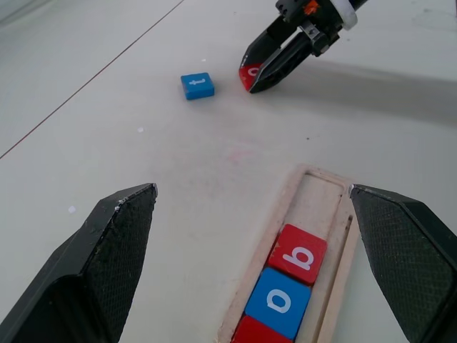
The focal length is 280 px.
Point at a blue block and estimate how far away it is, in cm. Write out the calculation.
Location: (278, 300)
Edge pixels: (253, 290), (303, 315)
Span in pixels = sqrt((303 - 253)^2 + (315 - 290)^2) = 56 px
Actual span ≈ 3.1 cm
Depth = focal length * actual span / span in pixels = 280 * 3.1 / 56 = 15.5 cm
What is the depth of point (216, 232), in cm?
20.1
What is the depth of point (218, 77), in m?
0.299
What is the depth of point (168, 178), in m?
0.230
